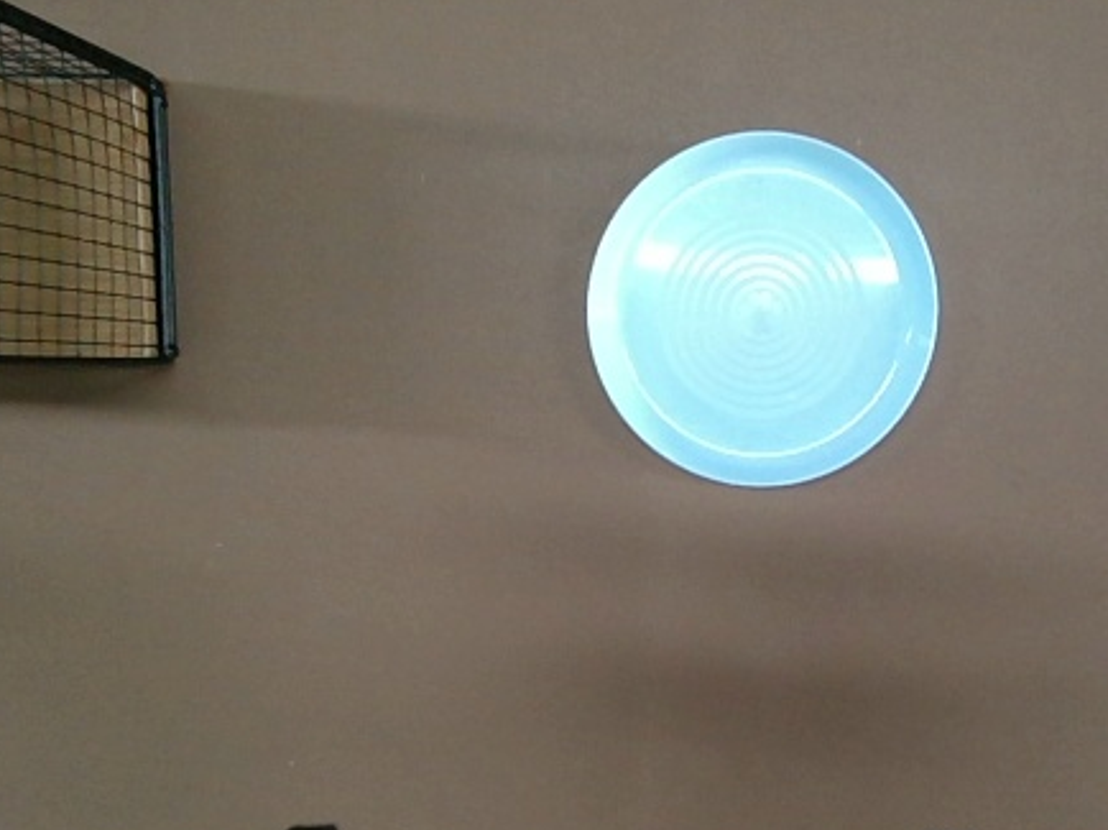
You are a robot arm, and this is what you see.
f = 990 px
Q: Tell me how wide the plate is.
A: roughly 18.5 centimetres
